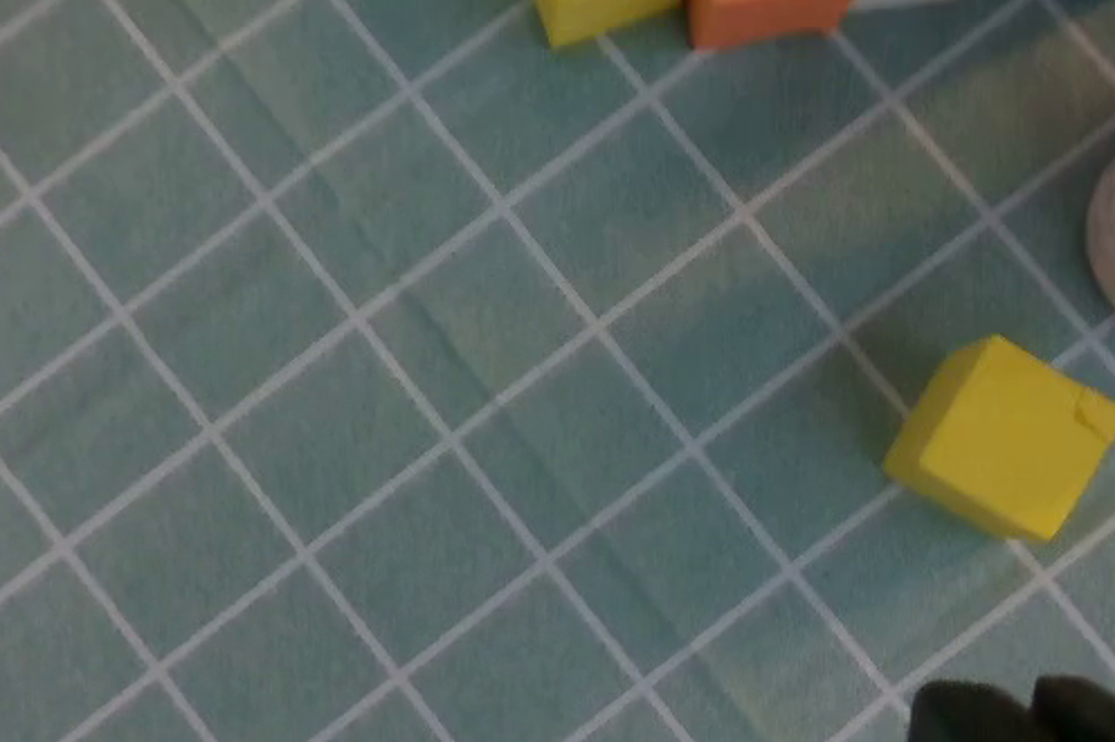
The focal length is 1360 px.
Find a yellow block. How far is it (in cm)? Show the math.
Location: (1005, 435)
Edges: (922, 392), (1087, 488)
Size in the image = √((1087 − 922)² + (488 − 392)²) = 191 px
True size ≈ 4.8 cm
Distance from the camera = focal length × true size ÷ size in the image = 1360 × 4.8 ÷ 191 = 34.2 cm
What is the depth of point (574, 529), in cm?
37.4
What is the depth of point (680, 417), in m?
0.377
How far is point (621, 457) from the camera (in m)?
0.376
